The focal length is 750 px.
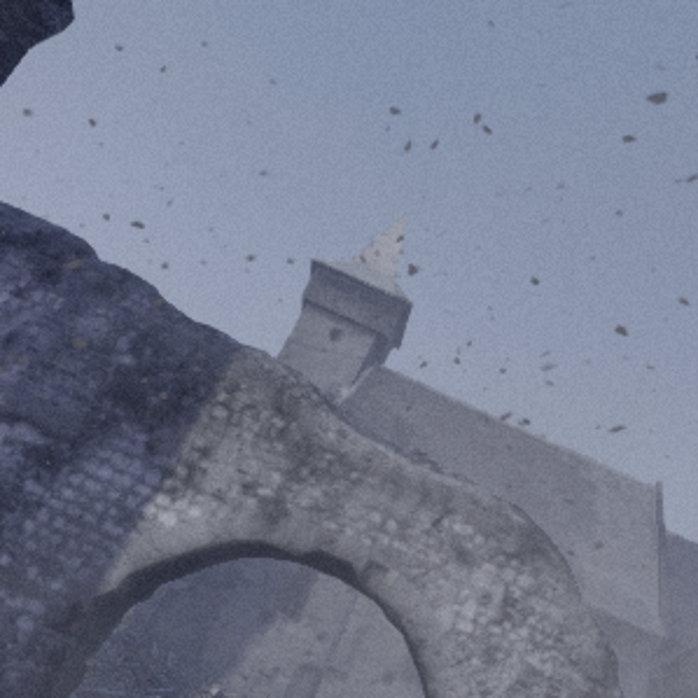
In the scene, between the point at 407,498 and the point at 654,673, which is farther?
the point at 654,673

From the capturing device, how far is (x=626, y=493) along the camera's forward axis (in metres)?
28.1

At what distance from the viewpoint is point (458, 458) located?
88.8 ft

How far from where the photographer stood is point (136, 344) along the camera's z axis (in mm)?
6466

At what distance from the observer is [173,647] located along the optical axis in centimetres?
2179

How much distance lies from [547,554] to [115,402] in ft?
12.0

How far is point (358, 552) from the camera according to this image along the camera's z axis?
18.4 ft

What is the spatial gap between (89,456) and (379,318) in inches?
933

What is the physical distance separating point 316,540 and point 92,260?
3.30m

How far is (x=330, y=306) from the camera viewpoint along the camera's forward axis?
1163 inches

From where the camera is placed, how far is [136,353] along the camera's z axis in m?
6.43

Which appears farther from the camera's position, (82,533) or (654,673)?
(654,673)

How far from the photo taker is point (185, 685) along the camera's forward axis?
16.0 meters

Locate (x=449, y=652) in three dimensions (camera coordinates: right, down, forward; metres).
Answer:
(0.73, 2.20, 5.24)

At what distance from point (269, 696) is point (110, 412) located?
60.8 feet

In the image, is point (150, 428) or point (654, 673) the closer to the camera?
point (150, 428)

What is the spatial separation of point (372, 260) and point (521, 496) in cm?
1169

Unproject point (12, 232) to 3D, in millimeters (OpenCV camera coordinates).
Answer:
(-3003, -1020, 6958)

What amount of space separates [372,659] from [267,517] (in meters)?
18.6

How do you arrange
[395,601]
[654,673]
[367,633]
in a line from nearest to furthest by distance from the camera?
[395,601]
[654,673]
[367,633]

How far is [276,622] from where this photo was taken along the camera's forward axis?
22.7 metres

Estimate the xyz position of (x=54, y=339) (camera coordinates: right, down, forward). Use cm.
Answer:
(-248, -5, 649)

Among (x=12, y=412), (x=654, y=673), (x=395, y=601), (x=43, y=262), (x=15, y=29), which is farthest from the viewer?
(x=654, y=673)
